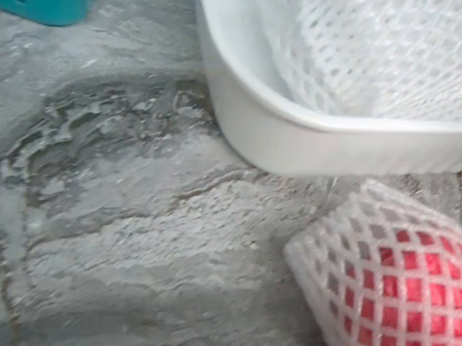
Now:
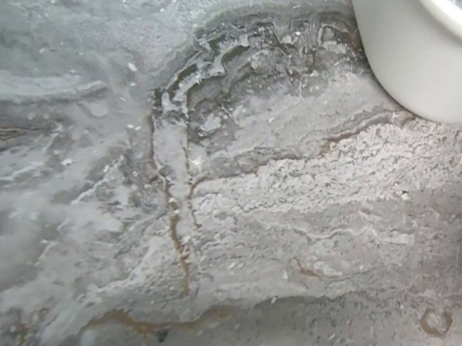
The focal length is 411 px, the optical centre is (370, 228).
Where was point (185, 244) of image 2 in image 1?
[17, 306]
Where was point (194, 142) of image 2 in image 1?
[34, 206]
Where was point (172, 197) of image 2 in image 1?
[5, 260]
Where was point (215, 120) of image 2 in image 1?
[58, 183]
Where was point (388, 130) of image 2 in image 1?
[240, 186]
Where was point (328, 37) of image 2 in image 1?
[184, 103]
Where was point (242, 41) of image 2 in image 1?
[93, 108]
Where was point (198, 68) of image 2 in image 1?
[43, 135]
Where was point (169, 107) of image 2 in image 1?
[7, 173]
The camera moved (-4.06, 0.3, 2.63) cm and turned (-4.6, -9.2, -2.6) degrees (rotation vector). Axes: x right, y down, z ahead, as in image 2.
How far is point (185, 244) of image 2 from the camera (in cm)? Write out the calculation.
Match in image 1: (17, 306)
Lens distortion: small
Without the rotation = (17, 306) rotated by (4.6, 9.2, 2.6) degrees = (119, 253)
Disparity in x = 119 - 185 = -66 px
Pixels from centre = 119 - 370 = -251 px
Depth = (focal length * move right - pixels from centre * move ahead) / disparity = (411 * (-4.06) - (-251) * 2.63) / (-66) = (-1668.66 - (-660.13)) / (-66) = -1008.53 / (-66) = 15.3 cm
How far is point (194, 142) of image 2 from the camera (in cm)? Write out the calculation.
Match in image 1: (34, 206)
Lens distortion: small, but non-square pixels can throw off triangulation
Estimated depth ≈ 16.3 cm
